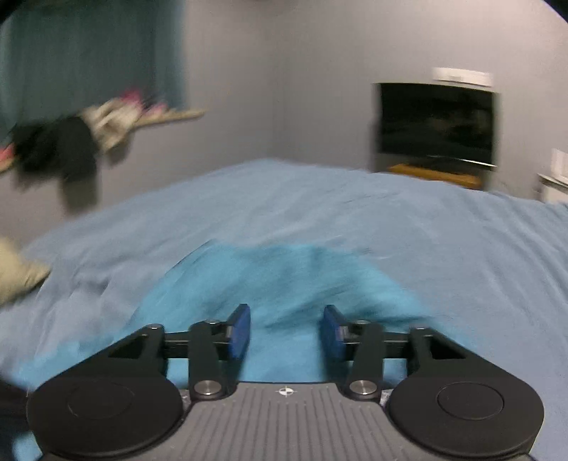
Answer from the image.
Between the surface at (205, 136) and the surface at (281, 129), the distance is 0.75 m.
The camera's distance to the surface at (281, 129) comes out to 2.40 m.
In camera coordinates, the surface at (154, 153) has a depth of 1.77 m.
